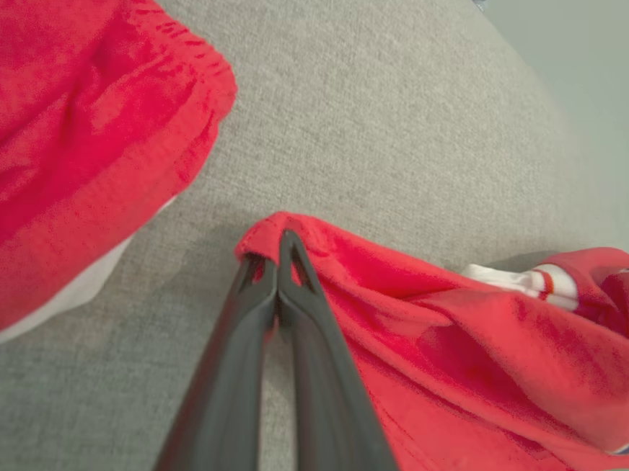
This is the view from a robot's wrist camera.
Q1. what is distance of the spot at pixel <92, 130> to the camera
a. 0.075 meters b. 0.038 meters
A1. a

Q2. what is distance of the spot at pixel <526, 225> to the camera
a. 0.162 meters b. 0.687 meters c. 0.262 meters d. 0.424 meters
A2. c

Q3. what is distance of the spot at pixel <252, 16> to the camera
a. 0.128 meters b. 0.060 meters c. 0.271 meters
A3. a

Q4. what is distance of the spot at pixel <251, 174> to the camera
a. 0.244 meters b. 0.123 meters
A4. b

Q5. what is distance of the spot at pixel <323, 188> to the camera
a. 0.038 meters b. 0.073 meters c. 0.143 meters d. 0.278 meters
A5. c

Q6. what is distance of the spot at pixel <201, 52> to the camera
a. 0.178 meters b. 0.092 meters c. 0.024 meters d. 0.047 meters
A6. b

